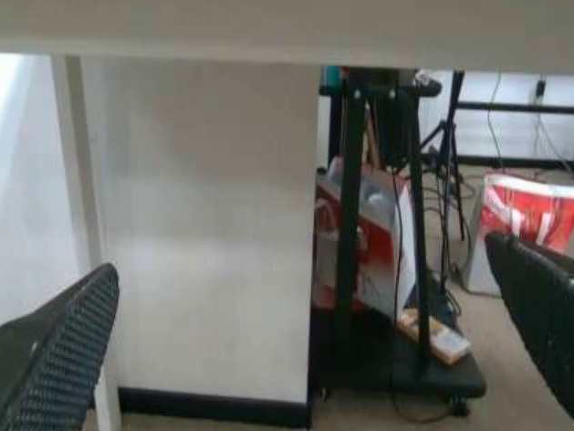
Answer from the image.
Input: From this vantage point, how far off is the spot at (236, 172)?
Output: 880 mm
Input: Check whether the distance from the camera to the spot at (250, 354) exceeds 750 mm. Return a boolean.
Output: true
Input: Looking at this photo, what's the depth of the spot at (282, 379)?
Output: 1009 mm
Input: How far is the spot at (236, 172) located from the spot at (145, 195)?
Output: 191 mm
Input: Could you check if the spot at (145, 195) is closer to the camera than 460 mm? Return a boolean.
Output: false
